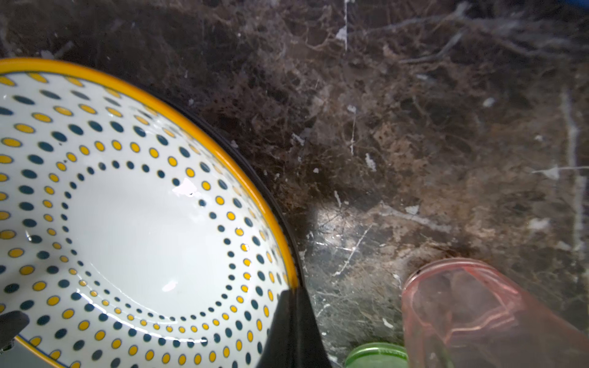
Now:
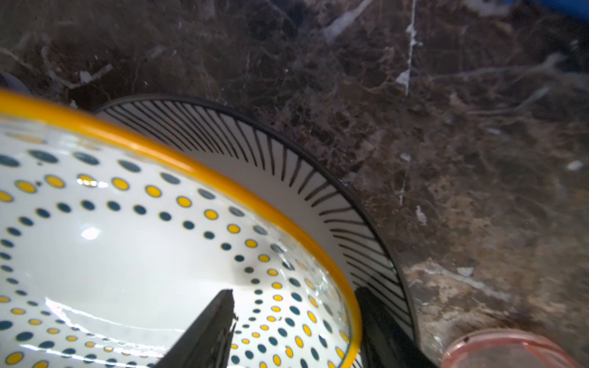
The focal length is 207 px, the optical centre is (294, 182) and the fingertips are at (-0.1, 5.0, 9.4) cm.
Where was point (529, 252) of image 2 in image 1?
[462, 185]
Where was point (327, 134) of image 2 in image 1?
[281, 93]
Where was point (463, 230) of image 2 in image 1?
[407, 171]
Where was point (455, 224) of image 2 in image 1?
[399, 167]
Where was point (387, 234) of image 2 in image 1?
[343, 183]
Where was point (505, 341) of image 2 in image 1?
[449, 267]
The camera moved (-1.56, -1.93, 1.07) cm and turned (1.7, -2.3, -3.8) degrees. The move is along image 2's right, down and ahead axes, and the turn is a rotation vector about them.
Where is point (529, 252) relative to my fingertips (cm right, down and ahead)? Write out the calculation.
Same point in image 1: (462, 185)
Lens distortion: small
Without the rotation = (462, 185) rotated by (-1.7, 2.3, 3.8) degrees = (476, 203)
Disparity in x = 476 - 529 = -53 px
Pixels from centre = 476 - 294 = 182 px
Depth = (focal length * move right - pixels from centre * move ahead) / disparity = (207 * (-1.56) - 182 * 1.07) / (-53) = (-322.92 - 194.74) / (-53) = -517.66 / (-53) = 9.8 cm
Right of the camera: about 11.2 cm
Down from the camera: about 3.1 cm
From the fingertips = (right, down, depth) - fingertips = (11.2, 3.1, 9.8) - (-0.1, 5.0, 9.4) = (11.3, -1.9, 0.4) cm
Between the fingers? no
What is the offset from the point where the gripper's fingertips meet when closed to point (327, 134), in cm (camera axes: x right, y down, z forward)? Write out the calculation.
Same point in image 1: (281, 93)
Lens distortion: small, but non-square pixels can throw off triangulation
Depth by eye: about 10.2 cm
Right of the camera: about 1.6 cm
Down from the camera: about -2.2 cm
From the fingertips = (right, down, depth) - fingertips = (1.6, -2.2, 10.2) - (-0.1, 5.0, 9.4) = (1.7, -7.2, 0.8) cm
Between the fingers? no
